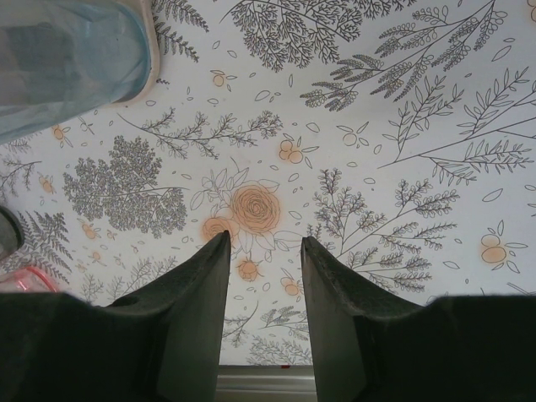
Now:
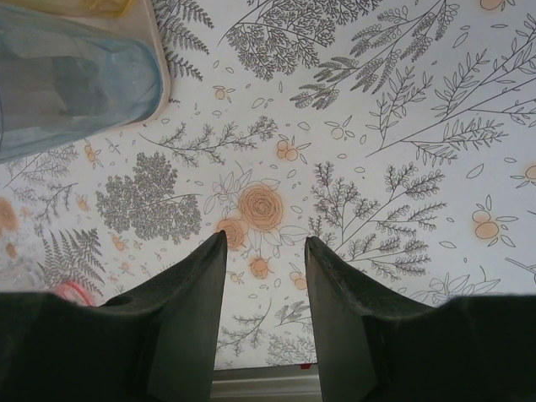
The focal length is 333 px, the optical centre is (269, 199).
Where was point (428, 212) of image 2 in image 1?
[436, 231]
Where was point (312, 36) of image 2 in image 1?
[334, 27]
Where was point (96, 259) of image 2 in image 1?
[62, 245]
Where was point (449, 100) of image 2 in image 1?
[478, 118]
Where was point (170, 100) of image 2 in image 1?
[158, 80]
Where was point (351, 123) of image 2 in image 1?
[366, 130]
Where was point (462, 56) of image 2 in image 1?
[501, 71]
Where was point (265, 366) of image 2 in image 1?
[246, 364]
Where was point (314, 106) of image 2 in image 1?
[327, 107]
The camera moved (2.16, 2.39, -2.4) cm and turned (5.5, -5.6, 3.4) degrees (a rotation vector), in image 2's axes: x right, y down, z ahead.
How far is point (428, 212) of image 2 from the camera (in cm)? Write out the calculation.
Match in image 1: (436, 231)
Lens distortion: small
Without the rotation = (436, 231) rotated by (-5.5, 5.6, -3.4) degrees = (484, 255)
Shift in x = 484 − 428 = 56 px
Pixels from centre = 484 − 269 = 215 px
Depth = (focal length × move right − pixels from centre × move ahead) / shift = (333 × 2.16 − 215 × (-2.4)) / 56 = (719.28 − (-516)) / 56 = 1235.28 / 56 = 22.1 cm
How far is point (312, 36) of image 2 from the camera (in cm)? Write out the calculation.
Match in image 1: (334, 27)
Lens distortion: small
Without the rotation = (334, 27) rotated by (-5.5, 5.6, -3.4) degrees = (356, 58)
Shift in x = 356 − 312 = 44 px
Pixels from centre = 356 − 269 = 87 px
Depth = (focal length × move right − pixels from centre × move ahead) / shift = (333 × 2.16 − 87 × (-2.4)) / 44 = (719.28 − (-208.8)) / 44 = 928.08 / 44 = 21.1 cm
